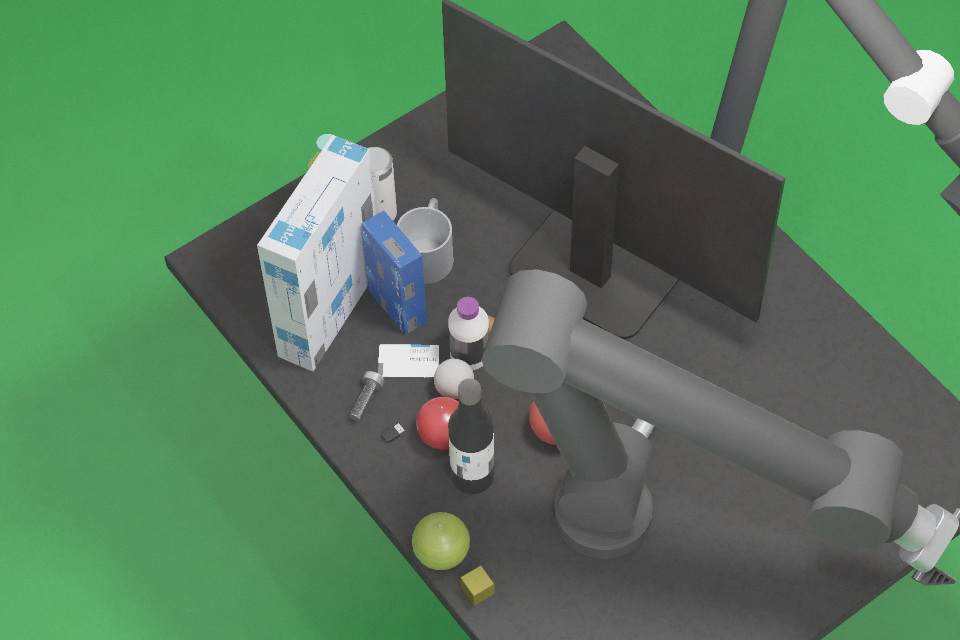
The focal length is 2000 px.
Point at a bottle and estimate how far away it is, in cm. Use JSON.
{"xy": [471, 441], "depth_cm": 261.3}
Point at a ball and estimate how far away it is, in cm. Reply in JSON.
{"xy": [451, 377], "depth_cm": 277.1}
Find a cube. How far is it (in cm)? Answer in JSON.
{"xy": [477, 585], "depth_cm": 262.2}
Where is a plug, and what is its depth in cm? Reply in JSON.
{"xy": [392, 433], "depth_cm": 277.7}
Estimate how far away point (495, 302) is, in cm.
290.2
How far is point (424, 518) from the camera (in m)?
2.65
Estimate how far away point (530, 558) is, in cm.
267.8
